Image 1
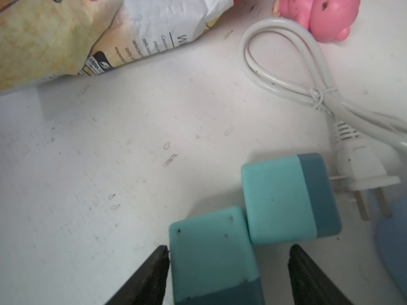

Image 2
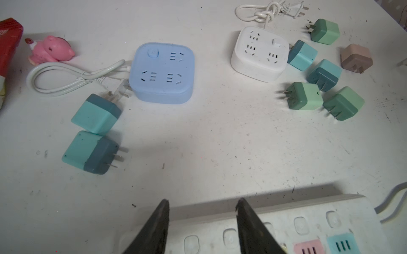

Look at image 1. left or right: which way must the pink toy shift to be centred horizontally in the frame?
Left.
